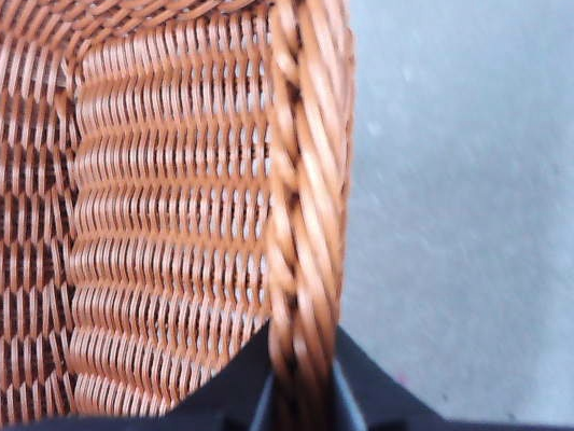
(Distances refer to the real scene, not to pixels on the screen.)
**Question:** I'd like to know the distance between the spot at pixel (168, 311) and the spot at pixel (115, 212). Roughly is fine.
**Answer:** 0.05 meters

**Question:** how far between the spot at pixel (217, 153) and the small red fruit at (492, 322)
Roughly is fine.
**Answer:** Not in this picture

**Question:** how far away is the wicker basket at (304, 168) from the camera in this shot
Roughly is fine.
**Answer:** 0.09 meters

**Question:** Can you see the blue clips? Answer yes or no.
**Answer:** No

